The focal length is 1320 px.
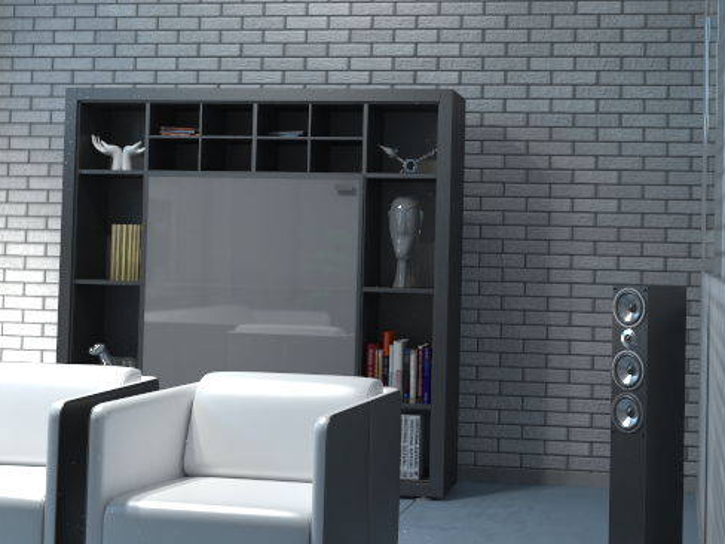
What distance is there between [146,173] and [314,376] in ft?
7.26

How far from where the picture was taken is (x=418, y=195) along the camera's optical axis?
656 cm

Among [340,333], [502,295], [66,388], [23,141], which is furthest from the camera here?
[23,141]

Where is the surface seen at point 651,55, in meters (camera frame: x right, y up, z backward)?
(1.45, 1.09, -6.49)

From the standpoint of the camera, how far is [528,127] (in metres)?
6.64

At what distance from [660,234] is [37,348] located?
3369 mm

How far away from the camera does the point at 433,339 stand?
6178mm

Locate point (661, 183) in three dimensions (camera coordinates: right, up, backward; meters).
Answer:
(1.50, 0.44, -6.49)

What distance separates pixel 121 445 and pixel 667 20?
3.70 metres

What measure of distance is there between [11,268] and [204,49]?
1586mm

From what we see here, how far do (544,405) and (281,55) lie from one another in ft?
7.47

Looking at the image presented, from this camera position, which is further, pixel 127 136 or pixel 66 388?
pixel 127 136

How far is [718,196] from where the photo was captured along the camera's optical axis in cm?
349

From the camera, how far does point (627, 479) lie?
15.4 ft

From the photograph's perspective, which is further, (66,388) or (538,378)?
(538,378)

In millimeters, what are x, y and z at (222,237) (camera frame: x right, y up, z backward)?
(-670, 171, -6408)

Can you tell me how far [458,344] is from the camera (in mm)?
6473

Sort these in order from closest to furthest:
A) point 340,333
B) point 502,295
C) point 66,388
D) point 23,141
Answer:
point 66,388 → point 340,333 → point 502,295 → point 23,141

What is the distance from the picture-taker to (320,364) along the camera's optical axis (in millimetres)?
6298

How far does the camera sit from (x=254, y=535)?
3.94 meters

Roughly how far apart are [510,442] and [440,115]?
1.72m

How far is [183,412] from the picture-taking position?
15.2 ft

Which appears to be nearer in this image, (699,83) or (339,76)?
(699,83)
